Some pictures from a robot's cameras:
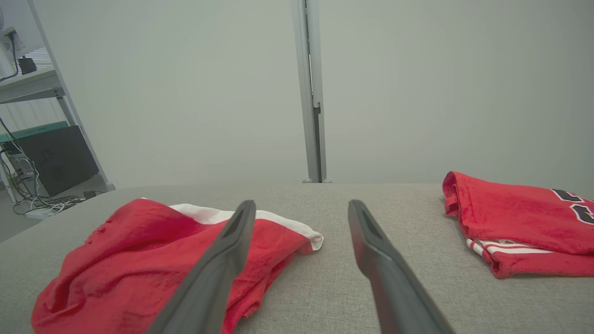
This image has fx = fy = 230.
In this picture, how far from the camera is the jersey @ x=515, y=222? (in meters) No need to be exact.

Measured from the camera, the jersey @ x=515, y=222 is 0.27m away.

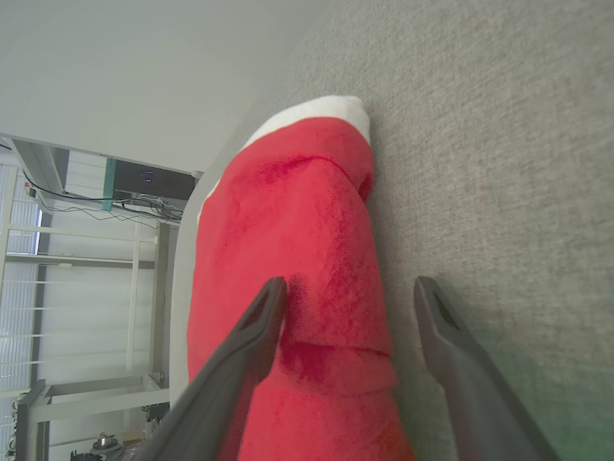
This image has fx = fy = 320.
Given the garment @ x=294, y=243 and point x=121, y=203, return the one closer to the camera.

When the garment @ x=294, y=243 and point x=121, y=203 are compared by distance to the camera, the closer is the garment @ x=294, y=243.

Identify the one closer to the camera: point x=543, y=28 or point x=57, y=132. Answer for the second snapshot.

Point x=543, y=28 and point x=57, y=132 differ in depth, and the closer of them is point x=543, y=28.

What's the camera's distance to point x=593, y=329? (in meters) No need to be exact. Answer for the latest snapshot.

The distance from the camera to point x=593, y=329 comes out to 0.06m.

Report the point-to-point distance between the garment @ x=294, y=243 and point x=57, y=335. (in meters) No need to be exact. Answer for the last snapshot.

The real-world distance between the garment @ x=294, y=243 and point x=57, y=335 is approximately 2.97m.

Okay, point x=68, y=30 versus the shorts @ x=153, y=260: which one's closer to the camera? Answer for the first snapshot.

In the comparison between point x=68, y=30 and the shorts @ x=153, y=260, the closer to the camera is the shorts @ x=153, y=260.

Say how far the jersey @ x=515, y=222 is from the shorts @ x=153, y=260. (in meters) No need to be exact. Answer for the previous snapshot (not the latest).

As the crow flies, the jersey @ x=515, y=222 to the shorts @ x=153, y=260 is 0.39m.

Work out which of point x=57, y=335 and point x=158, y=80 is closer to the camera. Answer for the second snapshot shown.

Of point x=57, y=335 and point x=158, y=80, the one in front from the camera's view is point x=158, y=80.

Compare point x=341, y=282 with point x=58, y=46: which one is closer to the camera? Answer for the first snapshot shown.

Point x=341, y=282 and point x=58, y=46 differ in depth, and the closer of them is point x=341, y=282.

